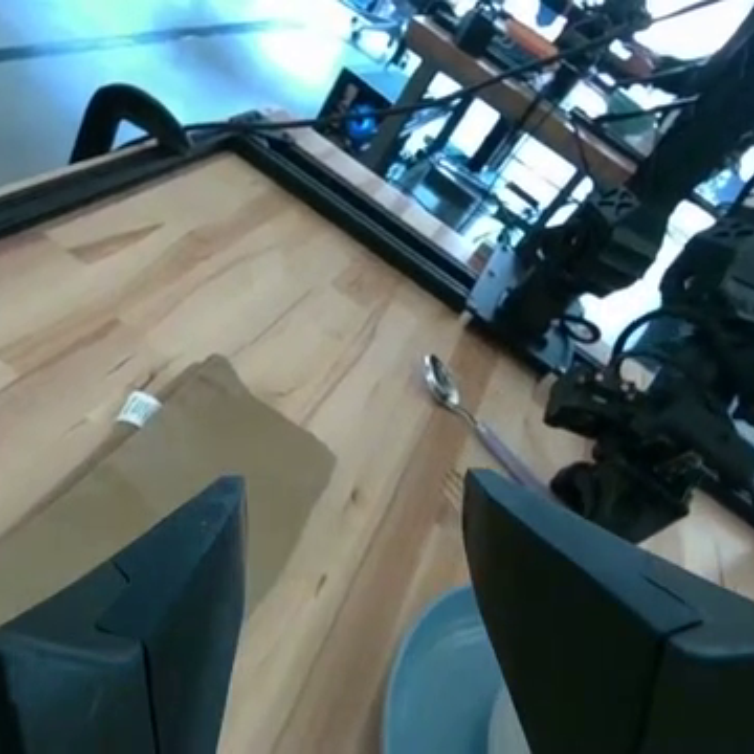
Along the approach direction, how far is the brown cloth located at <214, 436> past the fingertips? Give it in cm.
I'd say 28.0 cm.
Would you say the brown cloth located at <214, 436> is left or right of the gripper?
From what I can see, left.
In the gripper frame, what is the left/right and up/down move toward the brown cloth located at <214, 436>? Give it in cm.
It's 5.7 cm to the left and 11.4 cm down.
